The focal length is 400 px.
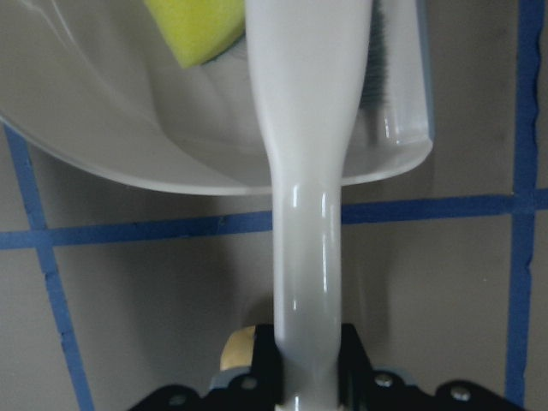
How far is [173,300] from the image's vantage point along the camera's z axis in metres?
0.211

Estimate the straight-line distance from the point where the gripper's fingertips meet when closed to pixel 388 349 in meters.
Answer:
0.066

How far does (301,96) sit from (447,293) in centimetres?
12.9

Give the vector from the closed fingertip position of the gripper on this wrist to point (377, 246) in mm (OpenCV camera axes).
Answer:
(37, -39, 32)

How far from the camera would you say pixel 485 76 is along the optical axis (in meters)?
0.167

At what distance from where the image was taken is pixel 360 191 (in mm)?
186

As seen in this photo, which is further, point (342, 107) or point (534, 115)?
point (534, 115)

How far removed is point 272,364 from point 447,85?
0.439 feet

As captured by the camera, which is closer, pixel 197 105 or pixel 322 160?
pixel 322 160

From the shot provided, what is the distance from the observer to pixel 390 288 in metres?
0.196

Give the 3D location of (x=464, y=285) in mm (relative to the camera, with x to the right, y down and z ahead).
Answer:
(90, 40, 191)

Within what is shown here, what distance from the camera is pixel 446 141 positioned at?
0.576 ft

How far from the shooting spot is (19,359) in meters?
0.234

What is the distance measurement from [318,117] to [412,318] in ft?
0.415

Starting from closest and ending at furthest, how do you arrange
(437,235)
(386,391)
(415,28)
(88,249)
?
(386,391)
(415,28)
(437,235)
(88,249)

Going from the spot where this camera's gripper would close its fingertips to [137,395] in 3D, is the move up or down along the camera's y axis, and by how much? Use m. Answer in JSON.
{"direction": "down", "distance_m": 0.052}

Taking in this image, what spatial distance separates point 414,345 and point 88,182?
0.185 metres

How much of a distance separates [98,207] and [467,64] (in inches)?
7.32

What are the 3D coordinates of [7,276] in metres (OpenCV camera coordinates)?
(-0.152, 0.041, 0.220)

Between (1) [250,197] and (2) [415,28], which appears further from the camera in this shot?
(1) [250,197]

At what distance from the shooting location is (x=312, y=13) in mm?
118

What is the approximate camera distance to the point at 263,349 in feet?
0.445

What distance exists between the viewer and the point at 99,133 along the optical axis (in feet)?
0.573

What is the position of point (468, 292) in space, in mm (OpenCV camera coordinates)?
(92, 43, 192)

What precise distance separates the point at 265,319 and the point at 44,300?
0.126 m

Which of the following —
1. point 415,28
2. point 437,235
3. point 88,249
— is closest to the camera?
point 415,28

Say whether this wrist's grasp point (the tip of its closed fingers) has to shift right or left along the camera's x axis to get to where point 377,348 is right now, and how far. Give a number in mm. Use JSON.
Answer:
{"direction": "right", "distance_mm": 40}
